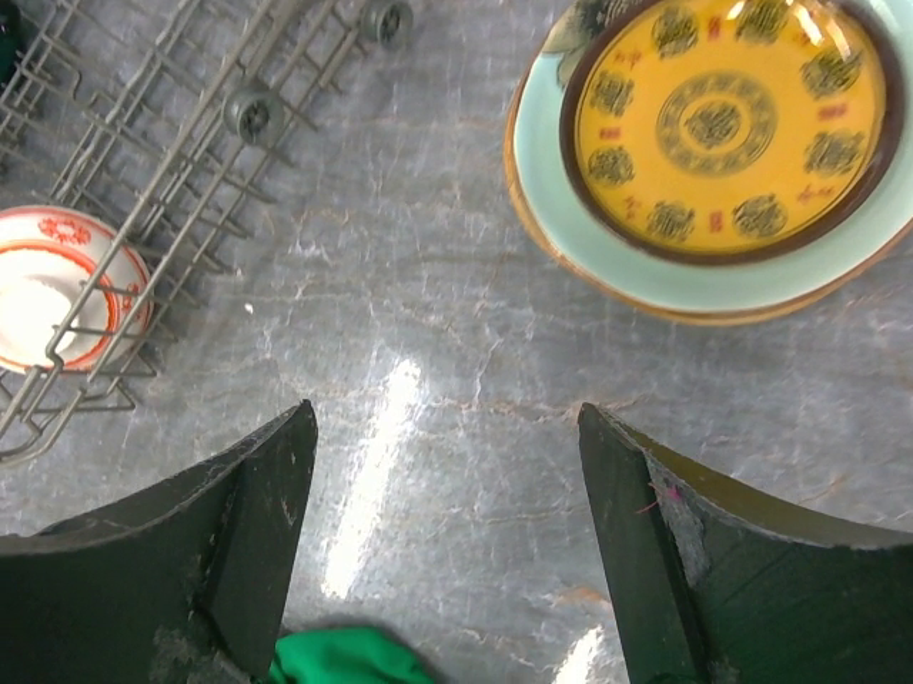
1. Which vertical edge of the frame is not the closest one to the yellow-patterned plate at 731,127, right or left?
left
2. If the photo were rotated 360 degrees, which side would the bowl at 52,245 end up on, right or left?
left
